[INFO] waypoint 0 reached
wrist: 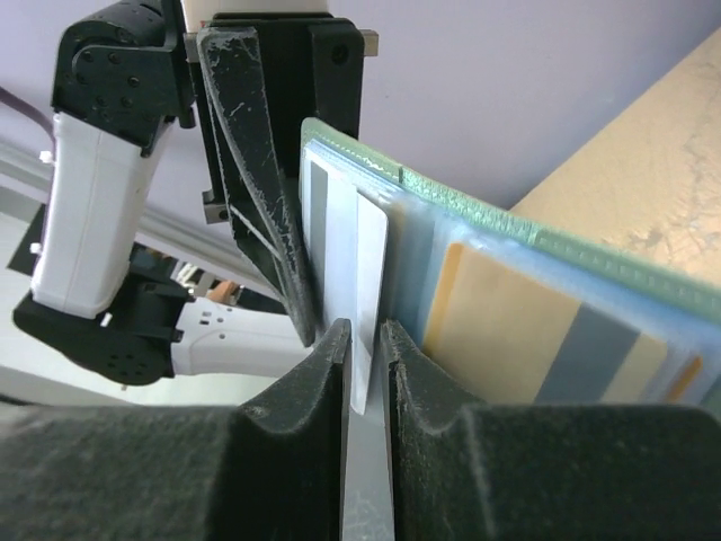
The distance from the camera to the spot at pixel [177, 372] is 414 millimeters.
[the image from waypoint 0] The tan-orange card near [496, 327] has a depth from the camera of 123 millimeters.
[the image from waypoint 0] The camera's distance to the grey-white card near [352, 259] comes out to 139 millimeters.
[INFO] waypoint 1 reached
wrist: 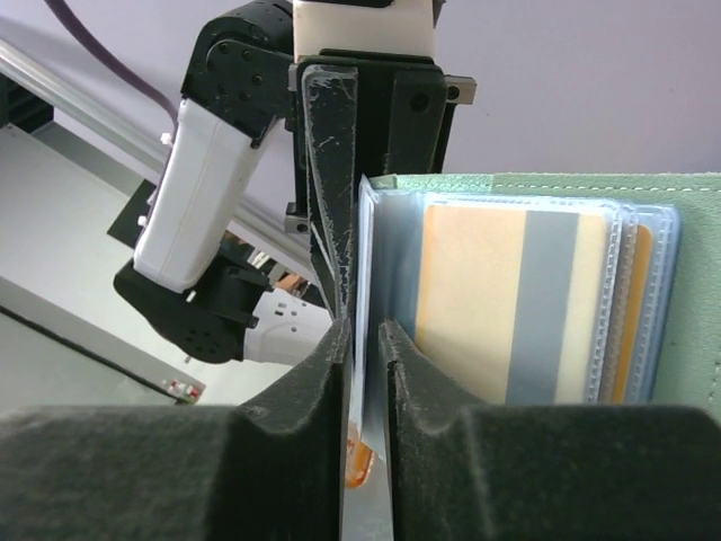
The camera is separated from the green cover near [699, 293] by 99 millimeters.
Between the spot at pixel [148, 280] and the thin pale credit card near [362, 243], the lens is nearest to the thin pale credit card near [362, 243].
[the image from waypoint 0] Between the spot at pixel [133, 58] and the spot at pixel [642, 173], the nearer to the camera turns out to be the spot at pixel [133, 58].
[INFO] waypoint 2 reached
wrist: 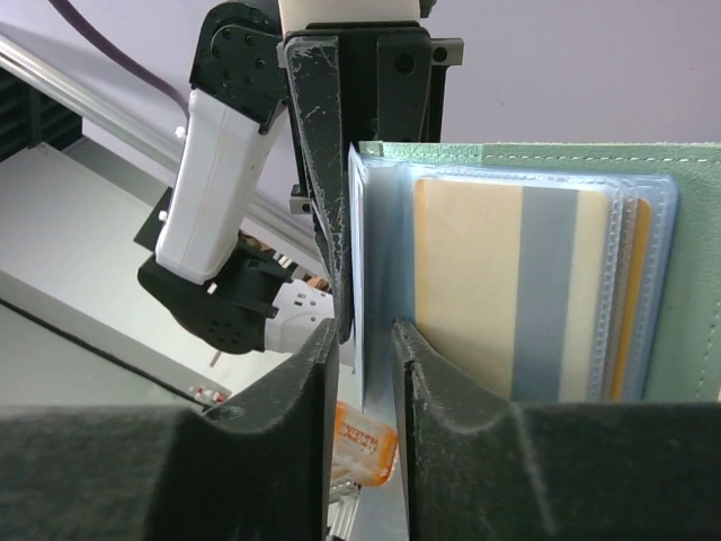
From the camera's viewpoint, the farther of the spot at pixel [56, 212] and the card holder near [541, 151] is the spot at pixel [56, 212].
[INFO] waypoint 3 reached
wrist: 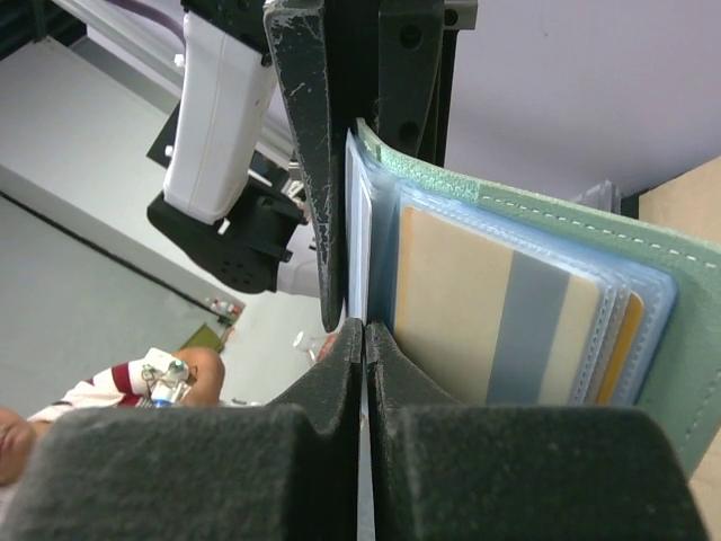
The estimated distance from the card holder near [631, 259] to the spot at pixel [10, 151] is 3280 millimeters.
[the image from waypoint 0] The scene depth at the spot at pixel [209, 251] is 744 millimeters.
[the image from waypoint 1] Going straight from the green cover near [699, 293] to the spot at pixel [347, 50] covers 155 millimeters.
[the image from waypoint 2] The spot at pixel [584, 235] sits 106 millimeters from the camera.
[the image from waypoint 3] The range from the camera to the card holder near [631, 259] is 93 millimeters.
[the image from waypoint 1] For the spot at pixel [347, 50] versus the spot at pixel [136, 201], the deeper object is the spot at pixel [136, 201].
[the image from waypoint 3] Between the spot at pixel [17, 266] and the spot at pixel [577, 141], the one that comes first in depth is the spot at pixel [577, 141].
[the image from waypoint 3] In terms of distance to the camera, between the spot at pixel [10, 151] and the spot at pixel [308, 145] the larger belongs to the spot at pixel [10, 151].
